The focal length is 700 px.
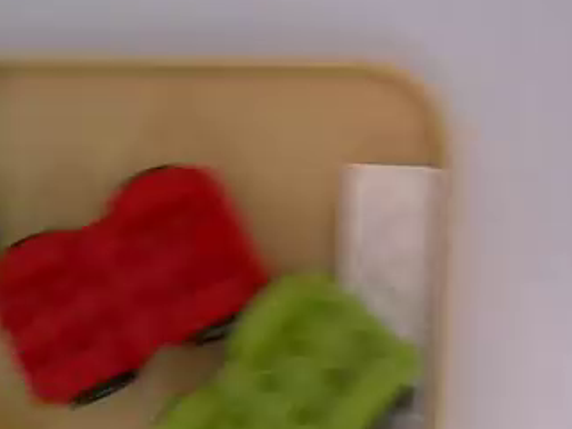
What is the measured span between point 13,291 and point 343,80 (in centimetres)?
14.0

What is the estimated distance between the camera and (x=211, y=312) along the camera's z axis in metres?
0.236

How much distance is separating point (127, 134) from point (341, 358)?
123 millimetres

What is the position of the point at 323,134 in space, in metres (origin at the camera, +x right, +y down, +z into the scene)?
(0.014, -0.029, 0.262)

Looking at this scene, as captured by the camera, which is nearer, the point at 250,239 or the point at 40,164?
the point at 250,239

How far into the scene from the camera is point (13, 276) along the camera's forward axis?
0.823 feet

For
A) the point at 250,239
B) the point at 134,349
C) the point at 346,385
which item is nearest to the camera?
the point at 346,385

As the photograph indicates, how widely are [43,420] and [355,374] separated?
0.433ft

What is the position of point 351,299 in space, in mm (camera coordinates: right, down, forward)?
(22, 29, 230)

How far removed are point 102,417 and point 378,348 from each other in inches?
4.60

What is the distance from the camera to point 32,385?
9.67 inches

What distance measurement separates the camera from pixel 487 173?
0.255m

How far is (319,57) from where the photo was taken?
26.9cm

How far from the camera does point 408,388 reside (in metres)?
0.236

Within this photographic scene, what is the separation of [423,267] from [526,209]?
4.6 cm

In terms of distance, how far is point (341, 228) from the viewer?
0.254 m

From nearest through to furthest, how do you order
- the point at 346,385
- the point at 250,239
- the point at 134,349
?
1. the point at 346,385
2. the point at 134,349
3. the point at 250,239

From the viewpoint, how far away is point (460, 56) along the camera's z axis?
26.2 centimetres

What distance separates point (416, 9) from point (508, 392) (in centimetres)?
14.7

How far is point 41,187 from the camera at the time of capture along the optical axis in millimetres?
283

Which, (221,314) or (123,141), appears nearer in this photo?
(221,314)

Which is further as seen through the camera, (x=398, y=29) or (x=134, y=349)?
(x=398, y=29)

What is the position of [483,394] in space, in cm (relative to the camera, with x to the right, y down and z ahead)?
(7.3, 6.6, 24.5)
